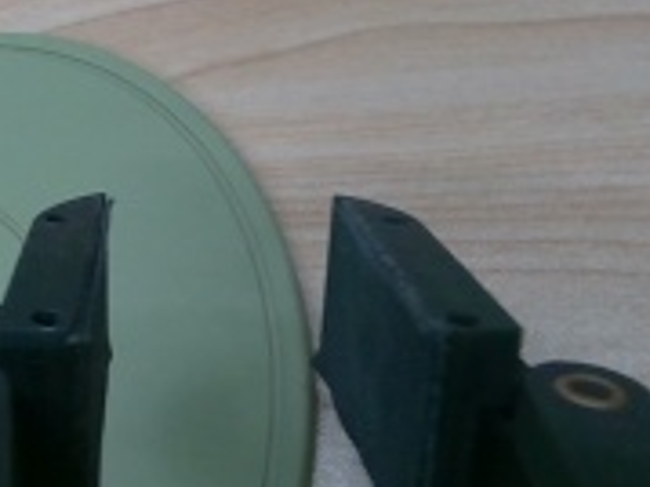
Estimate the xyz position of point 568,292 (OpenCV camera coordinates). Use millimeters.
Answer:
(34, 7, 126)

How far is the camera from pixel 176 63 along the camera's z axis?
153 millimetres

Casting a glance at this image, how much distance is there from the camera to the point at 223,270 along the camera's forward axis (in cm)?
12.9

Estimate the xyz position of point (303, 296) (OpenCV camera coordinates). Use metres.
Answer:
(-0.004, 0.008, 0.128)

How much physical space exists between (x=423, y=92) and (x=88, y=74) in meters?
0.063

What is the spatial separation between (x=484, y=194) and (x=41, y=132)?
0.264ft

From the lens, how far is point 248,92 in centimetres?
14.8

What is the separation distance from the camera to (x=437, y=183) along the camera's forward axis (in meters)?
0.135

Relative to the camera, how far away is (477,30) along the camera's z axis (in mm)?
146

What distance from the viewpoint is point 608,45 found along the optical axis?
0.141 meters

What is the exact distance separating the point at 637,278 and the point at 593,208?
0.040 ft

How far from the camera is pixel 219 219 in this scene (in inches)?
5.21

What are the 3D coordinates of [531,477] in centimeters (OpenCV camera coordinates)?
(1.6, 1.9, 6.9)

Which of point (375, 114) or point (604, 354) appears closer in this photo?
point (604, 354)

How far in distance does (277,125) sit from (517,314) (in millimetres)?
51

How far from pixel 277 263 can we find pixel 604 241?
48 millimetres

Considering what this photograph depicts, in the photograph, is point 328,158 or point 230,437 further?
point 328,158

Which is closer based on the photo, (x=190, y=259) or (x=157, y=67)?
(x=190, y=259)

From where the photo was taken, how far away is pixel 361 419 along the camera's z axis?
0.292 ft

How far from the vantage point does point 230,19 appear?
0.510ft
